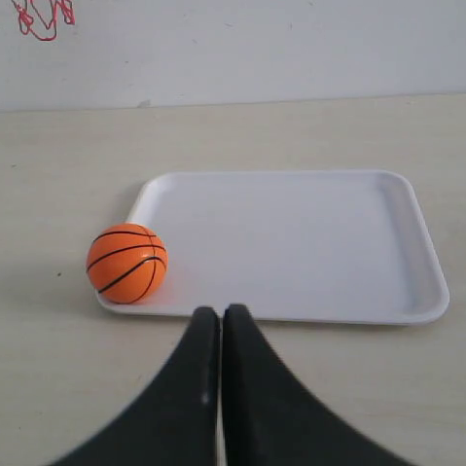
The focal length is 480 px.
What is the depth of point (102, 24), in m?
0.62
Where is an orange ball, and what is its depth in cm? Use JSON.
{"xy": [126, 263], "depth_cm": 33.8}
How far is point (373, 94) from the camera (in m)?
0.63
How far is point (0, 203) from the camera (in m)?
0.51
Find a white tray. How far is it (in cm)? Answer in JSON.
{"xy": [398, 243], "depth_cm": 39.2}
